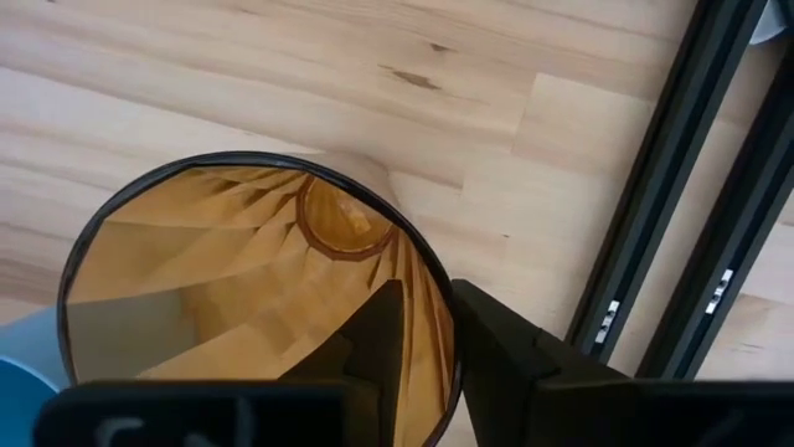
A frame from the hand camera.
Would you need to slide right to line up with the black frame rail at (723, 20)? Yep.
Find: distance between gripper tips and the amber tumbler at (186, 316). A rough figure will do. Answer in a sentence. Measured from the fingertips, the amber tumbler at (186, 316) is 7 cm away.
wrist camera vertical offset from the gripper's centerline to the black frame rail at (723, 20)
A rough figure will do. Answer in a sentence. Looking through the wrist camera, the vertical separation between the gripper's forward line and the black frame rail at (723, 20) is 8 cm up.
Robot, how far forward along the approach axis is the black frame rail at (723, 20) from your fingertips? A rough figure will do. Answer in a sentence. Ignoring sideways offset, the black frame rail at (723, 20) is ahead of the fingertips along the tool axis by 13 cm.
